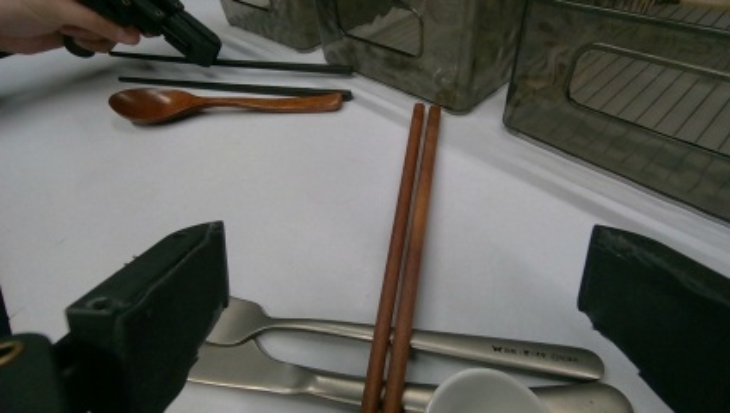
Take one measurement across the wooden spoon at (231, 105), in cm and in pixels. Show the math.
Actual size ≈ 17.8 cm
Edge pixels: (111, 105), (340, 105)
Size in pixels = 340 − 111 = 229 px
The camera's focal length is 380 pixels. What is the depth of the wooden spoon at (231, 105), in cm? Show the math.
Distance from the camera = focal length × actual size ÷ size in pixels = 380 × 17.8 ÷ 229 = 29.5 cm
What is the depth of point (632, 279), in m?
0.07
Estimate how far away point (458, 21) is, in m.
0.21
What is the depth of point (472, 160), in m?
0.22
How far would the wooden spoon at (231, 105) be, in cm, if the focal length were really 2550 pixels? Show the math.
Distance from the camera = focal length × actual size ÷ size in pixels = 2550 × 17.8 ÷ 229 = 198.2 cm
